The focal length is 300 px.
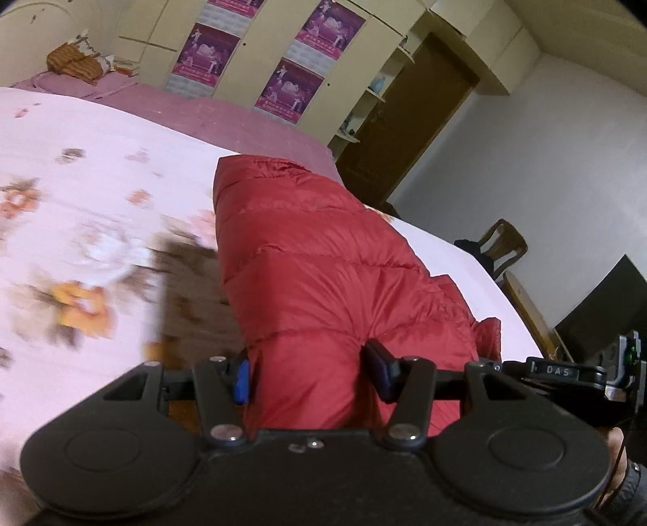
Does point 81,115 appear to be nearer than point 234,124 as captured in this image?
Yes

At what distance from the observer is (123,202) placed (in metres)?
0.269

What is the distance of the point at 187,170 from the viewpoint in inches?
14.85

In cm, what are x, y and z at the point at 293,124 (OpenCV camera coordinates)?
(-17.8, -119.1, 215.2)

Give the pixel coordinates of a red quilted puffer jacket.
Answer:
(324, 275)

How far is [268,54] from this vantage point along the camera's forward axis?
5.557ft

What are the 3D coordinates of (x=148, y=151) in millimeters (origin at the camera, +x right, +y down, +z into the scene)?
(-240, -177, 356)

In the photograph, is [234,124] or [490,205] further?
[490,205]

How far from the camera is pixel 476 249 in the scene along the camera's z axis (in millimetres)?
2040

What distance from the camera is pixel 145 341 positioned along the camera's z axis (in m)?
0.193

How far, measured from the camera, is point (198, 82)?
173.5 centimetres

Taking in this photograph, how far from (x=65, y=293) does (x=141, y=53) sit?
89.80 inches

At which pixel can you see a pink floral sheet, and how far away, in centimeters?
[81, 170], 25.8 centimeters

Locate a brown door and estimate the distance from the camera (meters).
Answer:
(409, 117), 2.611 meters

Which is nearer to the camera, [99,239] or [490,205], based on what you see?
[99,239]

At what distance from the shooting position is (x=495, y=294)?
77.0 centimetres

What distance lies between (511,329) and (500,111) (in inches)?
101.71

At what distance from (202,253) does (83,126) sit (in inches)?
12.12

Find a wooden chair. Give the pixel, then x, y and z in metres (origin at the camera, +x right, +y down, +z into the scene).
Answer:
(506,247), at (1.445, -0.215, 1.957)

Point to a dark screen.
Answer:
(607, 300)

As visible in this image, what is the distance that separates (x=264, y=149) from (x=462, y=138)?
7.417ft

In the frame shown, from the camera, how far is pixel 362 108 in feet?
8.126
